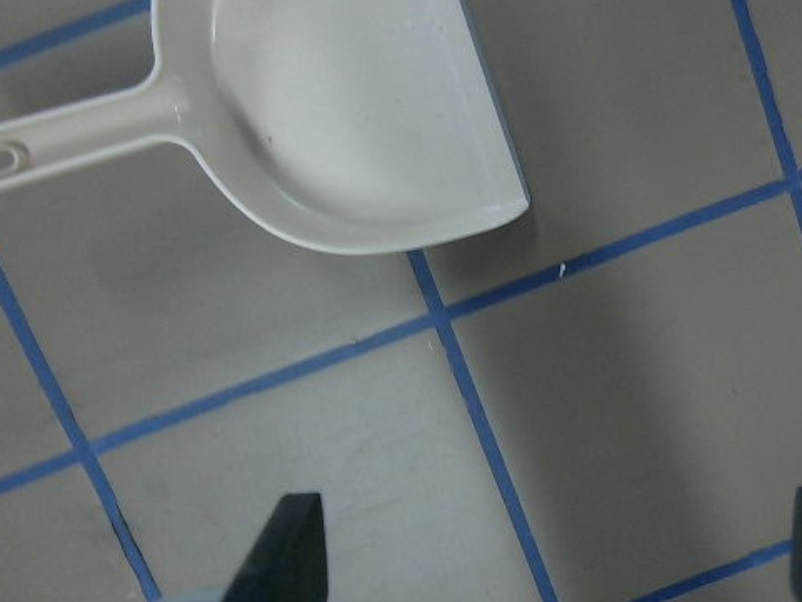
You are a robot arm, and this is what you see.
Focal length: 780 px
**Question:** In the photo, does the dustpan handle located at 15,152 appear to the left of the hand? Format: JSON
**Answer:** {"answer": true}

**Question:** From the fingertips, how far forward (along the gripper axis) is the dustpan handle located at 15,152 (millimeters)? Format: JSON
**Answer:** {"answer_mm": 240}

